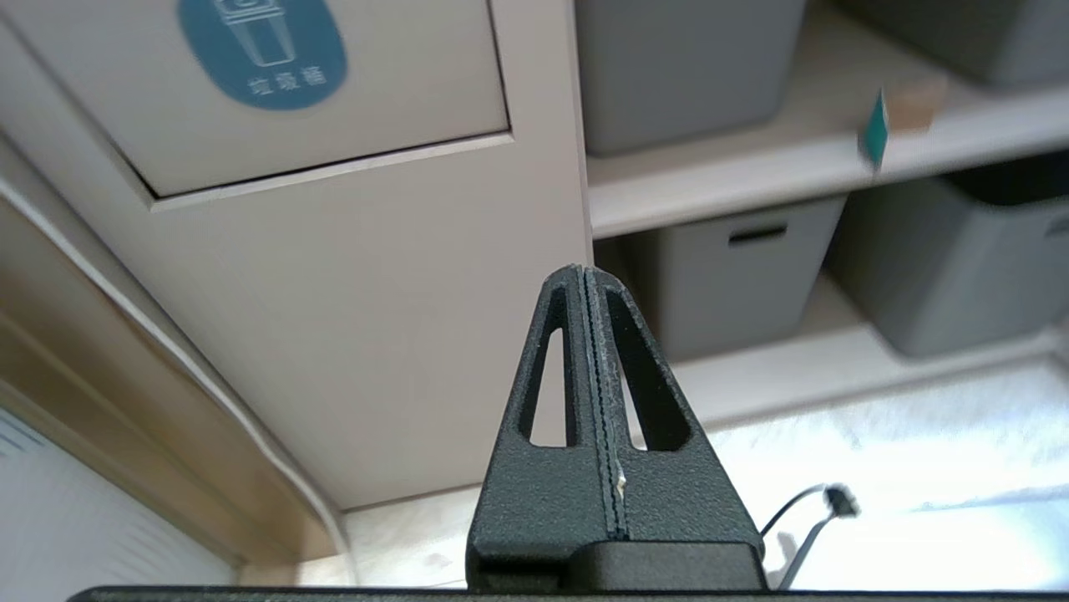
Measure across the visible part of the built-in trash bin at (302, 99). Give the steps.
Actual size ≈ 30.0 cm
Edges: (78, 99), (504, 99)
Size in pixels = 504 - 78 = 426 px
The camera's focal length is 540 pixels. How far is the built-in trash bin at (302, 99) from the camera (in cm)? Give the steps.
Depth = focal length · actual size / size in pixels = 540 · 30.0 / 426 = 38.0 cm
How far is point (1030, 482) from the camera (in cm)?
73.4
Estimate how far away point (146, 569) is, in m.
0.546
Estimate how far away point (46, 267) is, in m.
0.416
